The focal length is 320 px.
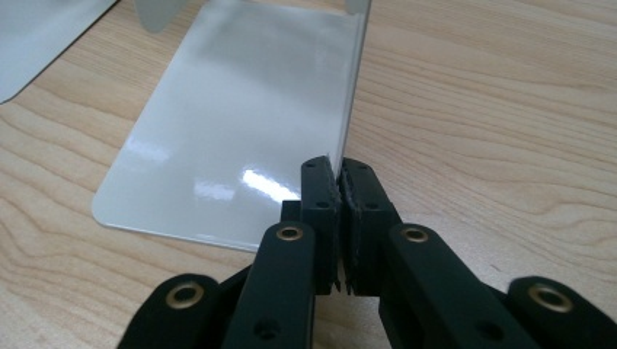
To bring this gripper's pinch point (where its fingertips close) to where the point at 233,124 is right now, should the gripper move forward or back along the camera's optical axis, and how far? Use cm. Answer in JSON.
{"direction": "forward", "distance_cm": 2.1}

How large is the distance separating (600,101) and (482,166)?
0.072 meters

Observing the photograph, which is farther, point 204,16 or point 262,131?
point 204,16

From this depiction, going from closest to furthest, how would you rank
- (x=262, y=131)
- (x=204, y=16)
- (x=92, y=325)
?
(x=92, y=325) < (x=262, y=131) < (x=204, y=16)

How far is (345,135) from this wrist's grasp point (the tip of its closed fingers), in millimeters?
27

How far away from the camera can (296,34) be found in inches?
6.35

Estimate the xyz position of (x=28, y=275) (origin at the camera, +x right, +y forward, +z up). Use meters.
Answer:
(-0.091, 0.102, -0.033)

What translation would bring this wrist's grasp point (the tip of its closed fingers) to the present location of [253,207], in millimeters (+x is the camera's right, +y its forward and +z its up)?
(-28, 2, -3)

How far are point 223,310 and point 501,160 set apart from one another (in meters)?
0.118

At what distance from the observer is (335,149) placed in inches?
4.52

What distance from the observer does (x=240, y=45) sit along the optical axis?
0.516 feet

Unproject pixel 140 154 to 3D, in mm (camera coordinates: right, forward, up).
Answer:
(-67, 125, 8)

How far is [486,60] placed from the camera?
6.09 inches

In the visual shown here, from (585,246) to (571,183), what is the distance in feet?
0.082

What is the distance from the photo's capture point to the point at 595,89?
145mm

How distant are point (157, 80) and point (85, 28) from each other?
0.205 ft

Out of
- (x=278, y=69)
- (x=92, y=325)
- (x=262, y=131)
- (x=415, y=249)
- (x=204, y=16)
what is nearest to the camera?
(x=415, y=249)

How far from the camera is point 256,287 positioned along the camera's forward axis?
5.5 cm

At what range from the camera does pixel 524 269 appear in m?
0.103

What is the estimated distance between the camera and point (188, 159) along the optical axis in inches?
4.89

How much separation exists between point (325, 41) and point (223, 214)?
0.334 ft

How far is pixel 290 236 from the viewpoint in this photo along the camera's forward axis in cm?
7.2

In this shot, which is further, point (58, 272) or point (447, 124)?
point (447, 124)

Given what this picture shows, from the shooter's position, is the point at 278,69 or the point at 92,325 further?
the point at 278,69

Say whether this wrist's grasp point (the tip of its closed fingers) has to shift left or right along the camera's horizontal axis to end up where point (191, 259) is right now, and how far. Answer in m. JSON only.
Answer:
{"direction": "left", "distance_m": 0.048}

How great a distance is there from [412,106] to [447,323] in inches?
4.28

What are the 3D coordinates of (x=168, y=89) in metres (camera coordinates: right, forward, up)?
(-0.064, 0.144, 0.039)
